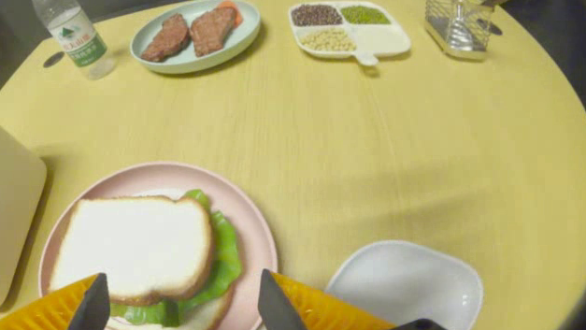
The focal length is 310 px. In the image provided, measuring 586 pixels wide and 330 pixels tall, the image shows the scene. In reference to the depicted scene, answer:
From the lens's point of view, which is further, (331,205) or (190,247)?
(331,205)

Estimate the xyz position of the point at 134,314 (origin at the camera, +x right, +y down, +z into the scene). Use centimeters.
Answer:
(-10.8, 13.3, 18.3)

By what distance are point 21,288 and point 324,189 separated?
334 mm

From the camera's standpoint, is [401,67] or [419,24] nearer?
[401,67]

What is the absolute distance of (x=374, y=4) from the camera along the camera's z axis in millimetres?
437

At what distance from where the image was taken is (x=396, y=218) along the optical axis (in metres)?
0.255

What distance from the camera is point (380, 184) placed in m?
0.274

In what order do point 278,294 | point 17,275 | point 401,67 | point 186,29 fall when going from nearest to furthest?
point 278,294
point 17,275
point 401,67
point 186,29

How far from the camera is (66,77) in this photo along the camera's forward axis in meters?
0.421

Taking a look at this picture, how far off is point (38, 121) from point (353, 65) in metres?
0.475

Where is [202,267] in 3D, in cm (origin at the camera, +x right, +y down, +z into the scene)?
(-6.0, 8.4, 19.9)

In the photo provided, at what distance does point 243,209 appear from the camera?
24.4cm

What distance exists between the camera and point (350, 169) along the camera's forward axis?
0.931 ft

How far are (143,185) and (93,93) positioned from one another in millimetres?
246

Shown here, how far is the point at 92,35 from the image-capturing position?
353mm

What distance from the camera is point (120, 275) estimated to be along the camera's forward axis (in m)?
0.190

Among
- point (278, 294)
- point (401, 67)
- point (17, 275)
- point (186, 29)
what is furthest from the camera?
point (186, 29)

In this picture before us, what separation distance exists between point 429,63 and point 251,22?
0.268 metres

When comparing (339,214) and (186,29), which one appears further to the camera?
(186,29)

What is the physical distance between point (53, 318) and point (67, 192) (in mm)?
262

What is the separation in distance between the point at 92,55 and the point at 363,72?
1.302ft

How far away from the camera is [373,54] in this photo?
1.168ft

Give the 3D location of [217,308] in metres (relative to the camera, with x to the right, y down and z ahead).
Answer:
(-0.047, 0.119, 0.196)
